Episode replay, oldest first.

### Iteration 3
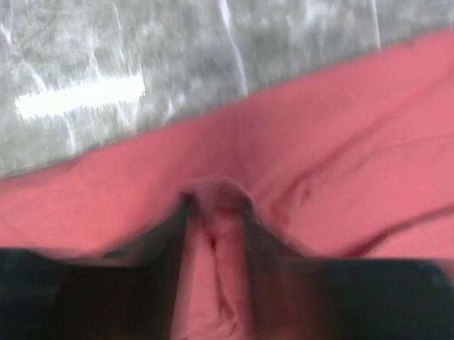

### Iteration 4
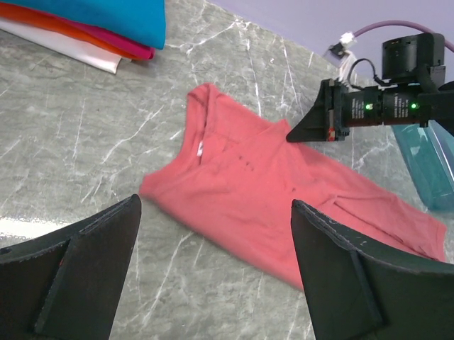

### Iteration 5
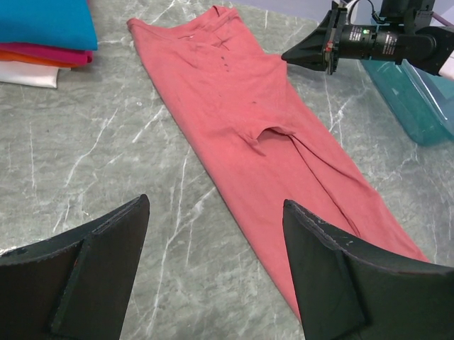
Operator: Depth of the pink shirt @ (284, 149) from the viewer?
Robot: 19.1 inches
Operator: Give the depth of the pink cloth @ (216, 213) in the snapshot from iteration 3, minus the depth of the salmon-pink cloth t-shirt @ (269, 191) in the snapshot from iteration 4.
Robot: -9.7 inches
